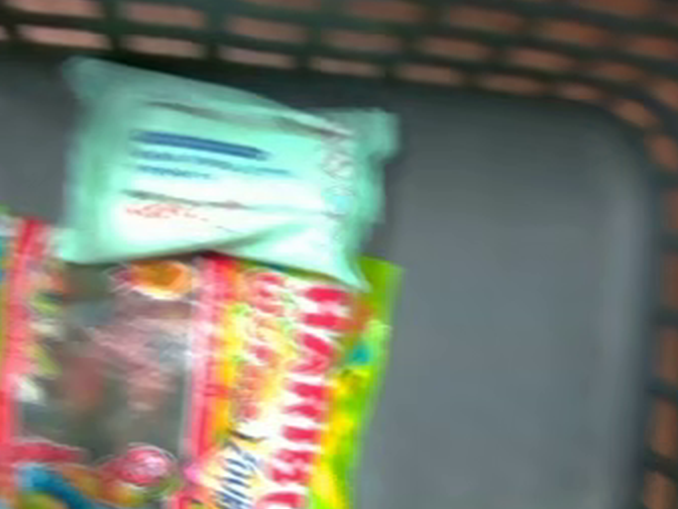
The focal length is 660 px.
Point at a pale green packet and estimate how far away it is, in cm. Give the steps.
Position in the image: (210, 170)
Edges: (73, 160), (382, 188)
Size in pixels = √((382 - 73)² + (188 - 160)²) = 310 px
Physical size ≈ 12.0 cm
Distance from the camera = focal length · physical size / size in pixels = 660 · 12.0 / 310 = 25.5 cm
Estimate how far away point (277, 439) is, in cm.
26.9
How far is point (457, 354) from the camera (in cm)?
30.6
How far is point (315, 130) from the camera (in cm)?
25.5
